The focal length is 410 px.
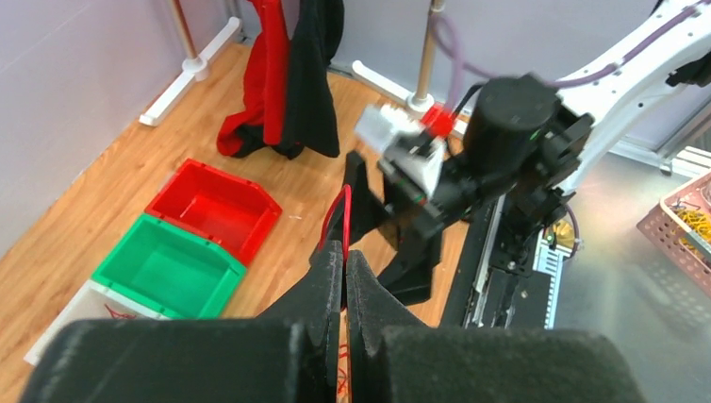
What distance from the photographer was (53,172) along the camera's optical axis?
692 mm

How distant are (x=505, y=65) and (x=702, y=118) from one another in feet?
1.170

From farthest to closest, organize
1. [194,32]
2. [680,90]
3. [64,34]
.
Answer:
[194,32], [64,34], [680,90]

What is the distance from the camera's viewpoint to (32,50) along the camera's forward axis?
0.592 m

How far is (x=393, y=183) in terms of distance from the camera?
34.3 centimetres

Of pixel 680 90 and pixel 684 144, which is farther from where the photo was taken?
pixel 684 144

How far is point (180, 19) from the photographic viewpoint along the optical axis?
79.4 centimetres

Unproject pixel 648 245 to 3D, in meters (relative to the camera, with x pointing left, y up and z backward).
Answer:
(-0.525, -0.080, -0.736)

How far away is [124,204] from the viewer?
0.723 m

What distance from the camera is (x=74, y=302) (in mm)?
549

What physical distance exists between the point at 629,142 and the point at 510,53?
31.2 centimetres

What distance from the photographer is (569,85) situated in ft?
1.319

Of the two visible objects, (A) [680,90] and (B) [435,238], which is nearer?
(B) [435,238]

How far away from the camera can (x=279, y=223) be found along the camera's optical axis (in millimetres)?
721

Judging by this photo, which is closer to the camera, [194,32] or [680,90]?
[680,90]

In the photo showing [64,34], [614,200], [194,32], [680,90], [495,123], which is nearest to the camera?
[495,123]

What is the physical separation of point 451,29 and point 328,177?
383 mm

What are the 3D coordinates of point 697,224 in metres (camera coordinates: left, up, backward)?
(-0.576, -0.038, -0.692)

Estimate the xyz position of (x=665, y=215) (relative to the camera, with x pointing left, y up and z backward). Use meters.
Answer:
(-0.516, -0.024, -0.684)

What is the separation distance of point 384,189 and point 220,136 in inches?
18.64

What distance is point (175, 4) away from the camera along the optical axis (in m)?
0.769

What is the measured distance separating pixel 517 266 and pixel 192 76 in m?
0.763

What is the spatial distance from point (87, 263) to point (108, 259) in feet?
0.379
